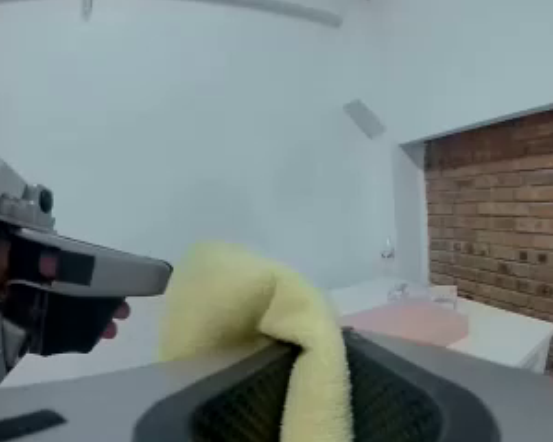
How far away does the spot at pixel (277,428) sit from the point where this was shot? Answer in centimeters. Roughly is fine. 10 cm
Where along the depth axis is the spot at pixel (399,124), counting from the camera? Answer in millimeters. 1189 mm
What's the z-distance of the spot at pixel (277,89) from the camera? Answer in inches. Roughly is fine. 47 in
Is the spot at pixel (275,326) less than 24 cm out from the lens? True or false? true
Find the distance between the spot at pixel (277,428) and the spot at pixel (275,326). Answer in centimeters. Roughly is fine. 4 cm
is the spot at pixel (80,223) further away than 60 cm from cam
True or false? true
